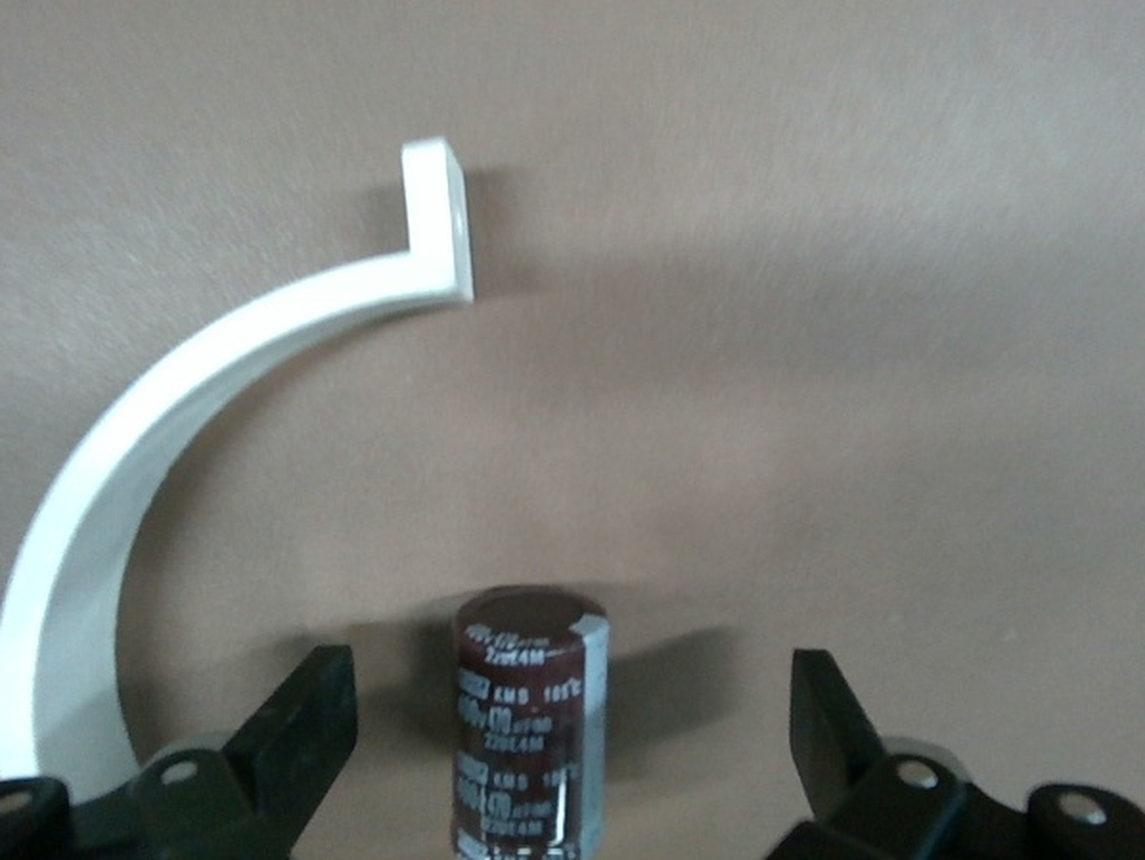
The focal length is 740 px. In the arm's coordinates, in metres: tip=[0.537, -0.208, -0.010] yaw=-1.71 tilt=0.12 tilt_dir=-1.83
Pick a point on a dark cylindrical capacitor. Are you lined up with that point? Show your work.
Dark cylindrical capacitor: at (529, 640)
Spot straight below the gripper: (572, 689)
Error right in the image: about -0.008 m
Error up in the image: about 0.024 m
Image right, in the arm's axes = (cos(yaw), sin(yaw)) = (cos(-1.71), sin(-1.71)) = (-0.139, -0.990)
Image up, in the arm's axes = (-sin(yaw), cos(yaw)) = (0.990, -0.139)
Move = error right * image right + error up * image up = -0.008 * (-0.139, -0.990) + 0.024 * (0.990, -0.139) = (0.025, 0.005) m
Goal = tip + move = (0.537, -0.208) + (0.025, 0.005) = (0.562, -0.203) m
Distance to move = sqrt(0.025^2 + 0.005^2) = 0.025 m
Lined up (within 0.02 m)? 0.025 >= 0.02, so no
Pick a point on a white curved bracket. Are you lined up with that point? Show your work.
White curved bracket: at (62, 717)
Spot straight below the gripper: (572, 689)
Error right in the image: about -0.092 m
Error up in the image: about 0.012 m (as if seen from straight overhead; perspective puts the point's pixel below the landing spot)
Image right, in the arm's axes = (cos(yaw), sin(yaw)) = (cos(-1.71), sin(-1.71)) = (-0.139, -0.990)
Image up, in the arm's axes = (-sin(yaw), cos(yaw)) = (0.990, -0.139)
Move = error right * image right + error up * image up = -0.092 * (-0.139, -0.990) + 0.012 * (0.990, -0.139) = (0.025, 0.089) m
Goal = tip + move = (0.537, -0.208) + (0.025, 0.089) = (0.562, -0.119) m
Distance to move = sqrt(0.025^2 + 0.089^2) = 0.092 m
Lined up (within 0.02 m)? 0.092 >= 0.02, so no
